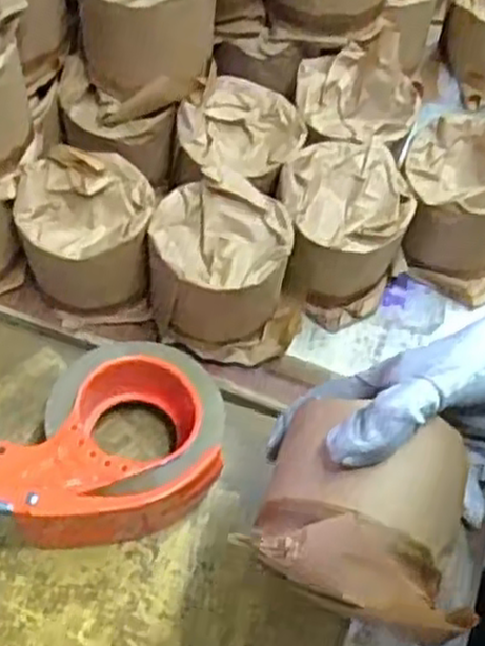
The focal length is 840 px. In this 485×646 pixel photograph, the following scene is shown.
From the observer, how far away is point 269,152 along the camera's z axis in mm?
630

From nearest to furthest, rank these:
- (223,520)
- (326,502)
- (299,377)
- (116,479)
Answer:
(326,502), (116,479), (223,520), (299,377)

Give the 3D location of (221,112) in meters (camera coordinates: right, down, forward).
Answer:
(-0.016, -0.159, 0.633)

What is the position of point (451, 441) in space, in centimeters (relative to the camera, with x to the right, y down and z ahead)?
(10.1, 5.7, 40.9)

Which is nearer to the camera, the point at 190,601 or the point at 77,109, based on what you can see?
the point at 190,601

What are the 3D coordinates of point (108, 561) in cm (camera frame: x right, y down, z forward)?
(-8.5, 15.1, 52.3)

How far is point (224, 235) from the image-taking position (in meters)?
0.573

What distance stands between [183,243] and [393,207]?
151 mm

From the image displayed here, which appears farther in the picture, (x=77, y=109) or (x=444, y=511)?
(x=77, y=109)

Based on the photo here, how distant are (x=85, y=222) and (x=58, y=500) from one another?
204 mm

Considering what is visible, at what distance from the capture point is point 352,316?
2.091ft

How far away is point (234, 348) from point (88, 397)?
0.129 m

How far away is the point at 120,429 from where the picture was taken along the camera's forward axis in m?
0.578

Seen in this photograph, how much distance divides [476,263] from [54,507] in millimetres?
371

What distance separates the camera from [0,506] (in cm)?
47.7

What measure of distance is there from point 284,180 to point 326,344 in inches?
4.92

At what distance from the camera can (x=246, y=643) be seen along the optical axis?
0.508 meters

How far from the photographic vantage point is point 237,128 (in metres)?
0.637

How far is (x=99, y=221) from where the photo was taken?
0.591m

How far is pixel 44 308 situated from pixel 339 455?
0.310 meters

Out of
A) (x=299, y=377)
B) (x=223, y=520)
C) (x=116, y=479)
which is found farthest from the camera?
(x=299, y=377)

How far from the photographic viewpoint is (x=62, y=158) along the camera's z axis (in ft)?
1.925

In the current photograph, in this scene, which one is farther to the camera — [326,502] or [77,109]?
[77,109]
